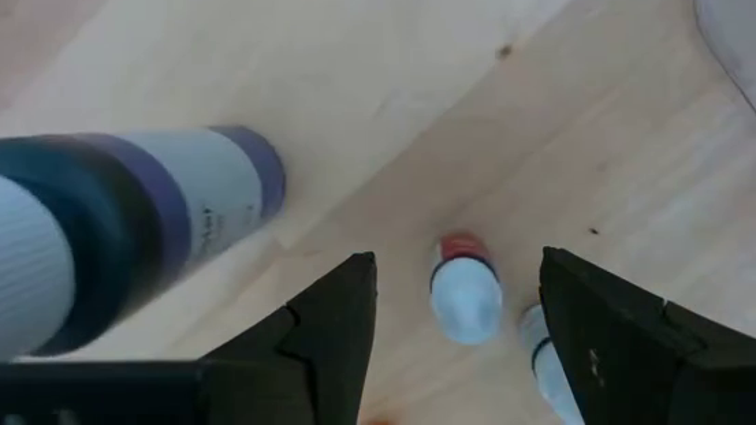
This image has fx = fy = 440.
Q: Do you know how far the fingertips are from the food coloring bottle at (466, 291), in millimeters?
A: About 8 mm.
